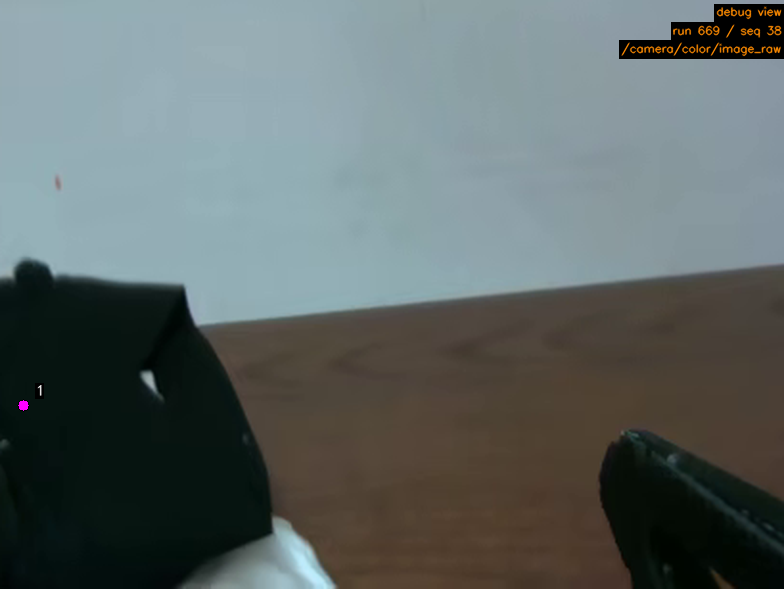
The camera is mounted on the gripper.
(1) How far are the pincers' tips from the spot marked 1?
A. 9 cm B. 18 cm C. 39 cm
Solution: B.
